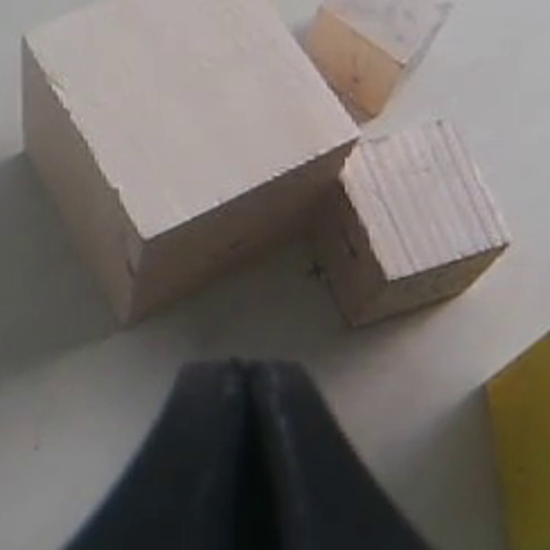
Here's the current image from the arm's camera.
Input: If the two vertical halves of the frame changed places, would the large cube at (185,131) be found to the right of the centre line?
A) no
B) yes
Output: B) yes
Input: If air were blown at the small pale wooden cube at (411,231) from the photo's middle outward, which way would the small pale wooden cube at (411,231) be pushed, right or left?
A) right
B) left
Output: A) right
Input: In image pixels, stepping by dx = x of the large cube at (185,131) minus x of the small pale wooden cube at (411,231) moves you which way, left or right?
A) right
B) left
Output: B) left
